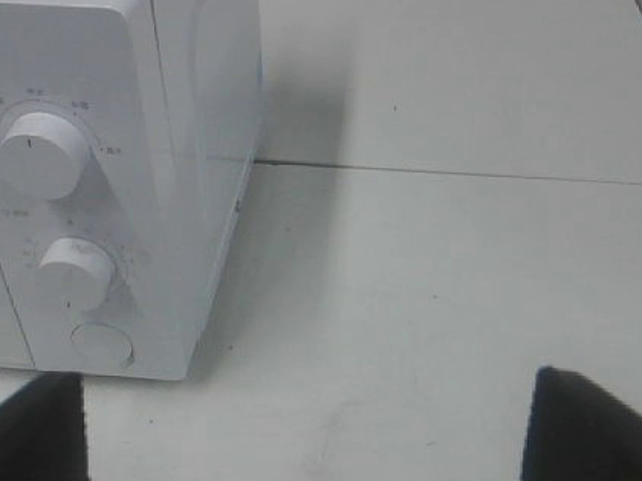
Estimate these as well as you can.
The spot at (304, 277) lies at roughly 55cm from the camera.
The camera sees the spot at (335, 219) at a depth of 60cm.
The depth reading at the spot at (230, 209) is 55cm.
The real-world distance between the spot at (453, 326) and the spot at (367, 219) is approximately 12cm.
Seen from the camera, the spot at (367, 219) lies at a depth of 60cm.
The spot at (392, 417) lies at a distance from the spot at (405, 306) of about 9cm.
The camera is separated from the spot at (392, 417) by 46cm.
